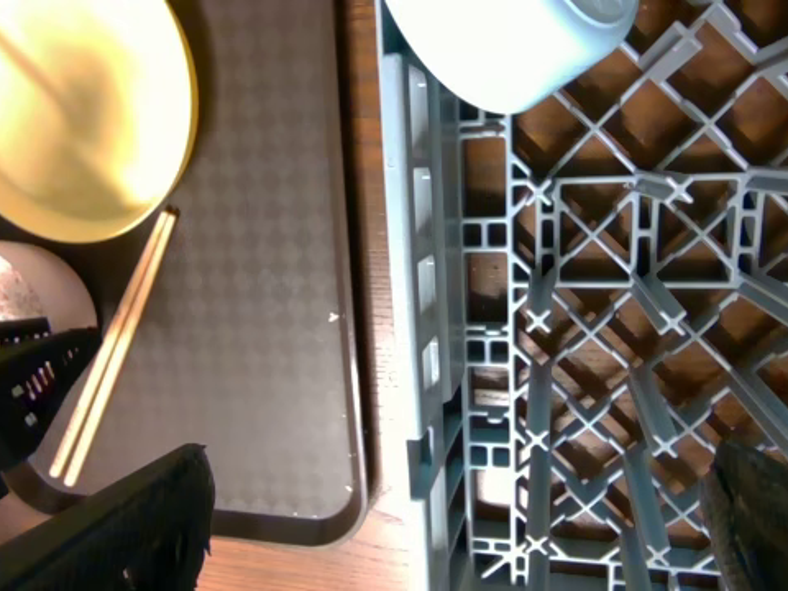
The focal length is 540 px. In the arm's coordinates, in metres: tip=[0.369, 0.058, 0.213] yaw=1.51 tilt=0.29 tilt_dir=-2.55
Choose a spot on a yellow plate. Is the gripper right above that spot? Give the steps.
Yellow plate: pixel (63, 74)
Going straight down, the gripper lands at: (518, 282)
Offset right in the picture ≈ -0.284 m
Offset up in the picture ≈ 0.119 m
Picture right, in the arm's axes = (cos(yaw), sin(yaw)) = (cos(1.51), sin(1.51)) = (0.061, 0.998)
Picture up, in the arm's axes = (-sin(yaw), cos(yaw)) = (-0.998, 0.061)
Move = offset right × picture right + offset up × picture up = -0.284 × (0.061, 0.998) + 0.119 × (-0.998, 0.061) = (-0.136, -0.276) m
New position = tip + move = (0.369, 0.058) + (-0.136, -0.276) = (0.233, -0.218) m
Length of the move = √((-0.136)² + (-0.276)²) = 0.308 m
Lined up (within 0.02 m)? 0.308 ≥ 0.02, so no
